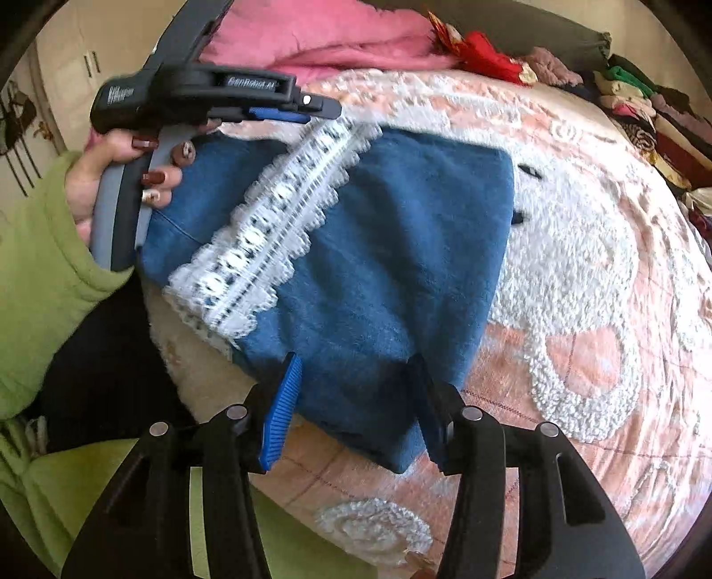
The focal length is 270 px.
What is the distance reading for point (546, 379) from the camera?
0.112 m

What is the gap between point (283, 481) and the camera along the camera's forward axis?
129mm

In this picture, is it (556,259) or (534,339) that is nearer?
(534,339)

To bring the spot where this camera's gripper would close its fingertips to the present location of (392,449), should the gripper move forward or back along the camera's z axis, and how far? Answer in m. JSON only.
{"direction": "back", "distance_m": 0.027}

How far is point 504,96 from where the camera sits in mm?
416

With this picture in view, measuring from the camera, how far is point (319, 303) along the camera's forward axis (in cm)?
14.1

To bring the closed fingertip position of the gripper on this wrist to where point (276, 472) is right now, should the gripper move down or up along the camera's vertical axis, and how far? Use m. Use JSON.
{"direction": "down", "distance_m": 0.070}

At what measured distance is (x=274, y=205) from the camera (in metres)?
0.162

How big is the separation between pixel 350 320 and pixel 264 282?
0.053 m

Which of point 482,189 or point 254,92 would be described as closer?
point 254,92

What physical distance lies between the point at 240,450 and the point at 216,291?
9.6cm

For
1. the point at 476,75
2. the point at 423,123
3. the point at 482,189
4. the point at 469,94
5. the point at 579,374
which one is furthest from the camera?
the point at 476,75

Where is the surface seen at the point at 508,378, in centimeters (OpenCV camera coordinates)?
(7.9, 4.3, 11.8)

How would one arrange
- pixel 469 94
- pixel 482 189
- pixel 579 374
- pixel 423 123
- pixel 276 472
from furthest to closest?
pixel 469 94
pixel 423 123
pixel 482 189
pixel 276 472
pixel 579 374

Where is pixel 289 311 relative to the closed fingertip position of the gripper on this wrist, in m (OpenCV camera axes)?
(-0.035, -0.027, 0.012)

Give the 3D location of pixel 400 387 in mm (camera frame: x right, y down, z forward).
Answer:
(21, 41, 113)

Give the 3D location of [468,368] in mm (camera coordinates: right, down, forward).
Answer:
(53, 35, 116)

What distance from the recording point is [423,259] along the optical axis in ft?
0.460

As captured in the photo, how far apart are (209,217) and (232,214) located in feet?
0.067

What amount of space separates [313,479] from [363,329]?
3.55 inches

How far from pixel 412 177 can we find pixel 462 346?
0.368ft

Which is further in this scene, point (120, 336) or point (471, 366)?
point (120, 336)

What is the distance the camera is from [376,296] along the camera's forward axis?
0.138 metres

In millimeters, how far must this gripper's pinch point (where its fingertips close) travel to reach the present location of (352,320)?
24

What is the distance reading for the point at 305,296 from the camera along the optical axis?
5.68 inches

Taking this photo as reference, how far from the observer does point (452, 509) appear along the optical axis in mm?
97

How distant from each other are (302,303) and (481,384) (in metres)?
0.101
